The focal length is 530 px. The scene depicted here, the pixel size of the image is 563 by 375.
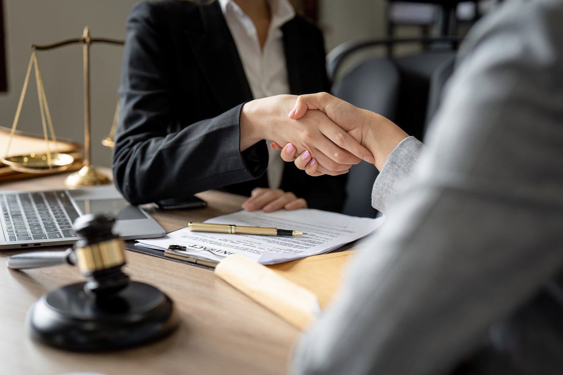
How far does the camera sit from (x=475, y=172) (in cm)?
35

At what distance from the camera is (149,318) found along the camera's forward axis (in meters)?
0.53

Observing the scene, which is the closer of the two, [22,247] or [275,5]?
[22,247]

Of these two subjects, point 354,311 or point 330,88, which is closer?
point 354,311

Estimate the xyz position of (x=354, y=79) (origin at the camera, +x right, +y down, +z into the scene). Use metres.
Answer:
(0.22, -0.33, 1.61)

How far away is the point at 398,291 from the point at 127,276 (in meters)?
0.32

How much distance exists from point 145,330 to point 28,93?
2.01 m

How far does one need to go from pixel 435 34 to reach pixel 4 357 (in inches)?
78.2

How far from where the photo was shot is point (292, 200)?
1113mm

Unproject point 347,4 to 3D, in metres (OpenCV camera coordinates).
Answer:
(0.63, -1.76, 5.11)

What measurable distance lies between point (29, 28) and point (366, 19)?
393cm

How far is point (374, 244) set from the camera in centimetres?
39

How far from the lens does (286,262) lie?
2.48ft

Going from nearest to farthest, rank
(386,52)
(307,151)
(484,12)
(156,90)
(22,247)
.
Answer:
(22,247), (307,151), (156,90), (484,12), (386,52)

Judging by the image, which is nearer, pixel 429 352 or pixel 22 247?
pixel 429 352

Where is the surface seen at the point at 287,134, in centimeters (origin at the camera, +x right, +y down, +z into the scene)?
(1, -10, 98)

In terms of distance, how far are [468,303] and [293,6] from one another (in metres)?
1.51

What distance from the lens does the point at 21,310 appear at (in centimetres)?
61

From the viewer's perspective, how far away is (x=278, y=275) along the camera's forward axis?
0.67m

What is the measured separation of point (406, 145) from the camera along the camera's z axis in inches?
31.8

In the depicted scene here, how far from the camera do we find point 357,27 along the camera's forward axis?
17.5 ft

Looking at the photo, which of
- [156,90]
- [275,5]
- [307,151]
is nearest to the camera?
[307,151]

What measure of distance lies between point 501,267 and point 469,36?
0.71ft
